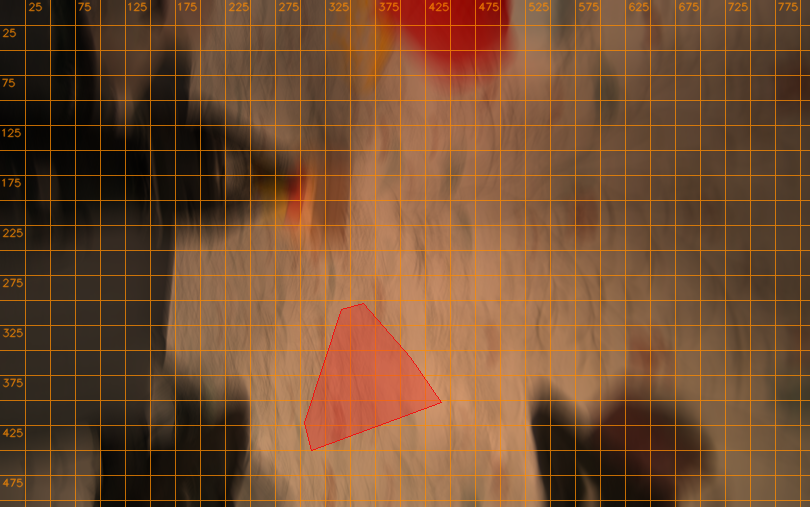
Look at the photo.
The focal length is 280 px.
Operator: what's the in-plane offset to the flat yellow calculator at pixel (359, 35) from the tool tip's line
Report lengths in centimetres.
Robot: 2.6cm left, then 13.4cm up
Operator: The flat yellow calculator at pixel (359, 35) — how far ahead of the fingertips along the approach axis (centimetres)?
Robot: 26.0cm
